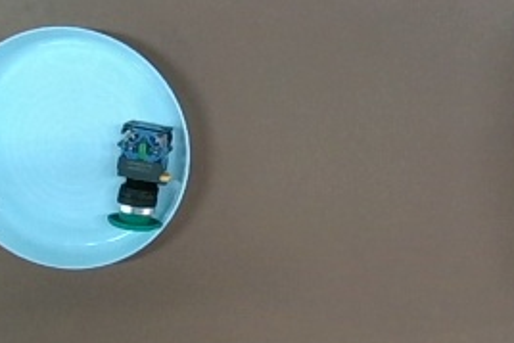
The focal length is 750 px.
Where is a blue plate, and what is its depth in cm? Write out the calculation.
Position in the image: (8, 154)
Endpoints: (68, 27), (68, 269)
Span in pixels = 269 - 27 = 242 px
True span ~ 18.3 cm
Depth = focal length * true span / span in pixels = 750 * 18.3 / 242 = 56.7 cm
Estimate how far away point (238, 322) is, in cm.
59.0
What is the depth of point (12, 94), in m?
0.562
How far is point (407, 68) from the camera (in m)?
0.553
